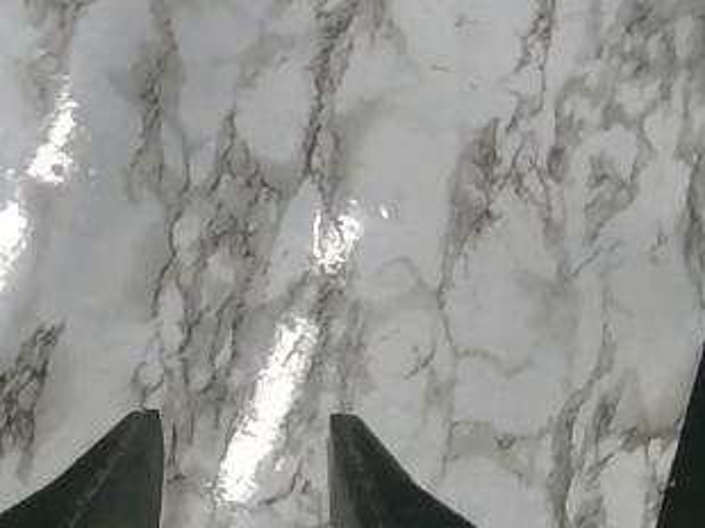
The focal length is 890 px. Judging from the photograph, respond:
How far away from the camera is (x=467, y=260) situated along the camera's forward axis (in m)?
0.542

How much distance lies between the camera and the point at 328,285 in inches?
19.32

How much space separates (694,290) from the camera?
630 millimetres

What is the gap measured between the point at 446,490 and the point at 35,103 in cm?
30.0

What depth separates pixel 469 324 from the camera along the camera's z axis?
53.0 cm

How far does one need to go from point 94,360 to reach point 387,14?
0.283 metres

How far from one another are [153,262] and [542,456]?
0.844 feet

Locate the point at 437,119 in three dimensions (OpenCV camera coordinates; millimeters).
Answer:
(51, -88, 558)

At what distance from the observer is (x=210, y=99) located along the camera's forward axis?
1.589 feet

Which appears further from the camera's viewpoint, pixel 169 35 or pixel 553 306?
pixel 553 306

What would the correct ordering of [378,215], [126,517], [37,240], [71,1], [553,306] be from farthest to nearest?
[553,306]
[378,215]
[71,1]
[37,240]
[126,517]

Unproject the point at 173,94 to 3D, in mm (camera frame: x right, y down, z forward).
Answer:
(-96, -90, 474)

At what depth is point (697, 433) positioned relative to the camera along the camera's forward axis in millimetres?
599

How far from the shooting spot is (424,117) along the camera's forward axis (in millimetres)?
552

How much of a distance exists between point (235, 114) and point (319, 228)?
0.077m

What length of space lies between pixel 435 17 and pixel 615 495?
0.317 m

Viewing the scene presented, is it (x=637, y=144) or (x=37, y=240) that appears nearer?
(x=37, y=240)

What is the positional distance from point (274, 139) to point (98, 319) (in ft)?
0.472

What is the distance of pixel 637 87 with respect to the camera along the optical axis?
2.143ft

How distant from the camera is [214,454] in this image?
43.5cm

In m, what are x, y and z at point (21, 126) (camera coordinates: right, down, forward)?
(-0.162, -0.067, 0.429)

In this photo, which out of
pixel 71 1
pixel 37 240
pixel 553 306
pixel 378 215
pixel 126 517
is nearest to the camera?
pixel 126 517

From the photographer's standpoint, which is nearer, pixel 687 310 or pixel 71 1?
pixel 71 1
